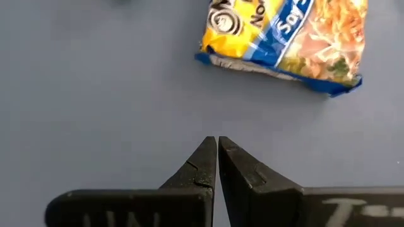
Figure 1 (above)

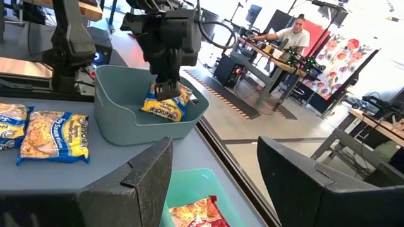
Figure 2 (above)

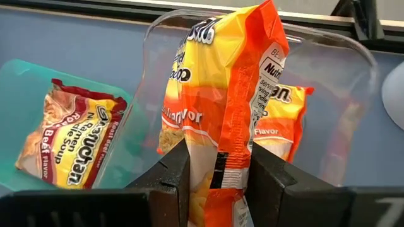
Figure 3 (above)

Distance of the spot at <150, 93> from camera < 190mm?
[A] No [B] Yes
A
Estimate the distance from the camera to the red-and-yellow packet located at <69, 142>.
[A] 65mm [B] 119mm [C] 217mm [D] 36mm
C
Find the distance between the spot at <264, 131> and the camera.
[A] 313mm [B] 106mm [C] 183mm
C
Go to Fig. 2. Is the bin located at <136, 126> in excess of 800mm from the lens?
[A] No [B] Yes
A
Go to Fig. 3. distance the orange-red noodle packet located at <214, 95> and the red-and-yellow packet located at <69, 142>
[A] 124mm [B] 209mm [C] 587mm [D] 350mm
B
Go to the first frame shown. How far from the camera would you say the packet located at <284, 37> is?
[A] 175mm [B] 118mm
B
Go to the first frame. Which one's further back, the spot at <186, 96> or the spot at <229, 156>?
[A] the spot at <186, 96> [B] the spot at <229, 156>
A
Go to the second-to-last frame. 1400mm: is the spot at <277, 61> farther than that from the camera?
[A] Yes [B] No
A
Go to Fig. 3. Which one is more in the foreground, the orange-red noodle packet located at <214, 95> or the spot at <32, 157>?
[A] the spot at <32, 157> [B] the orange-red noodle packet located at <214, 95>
B
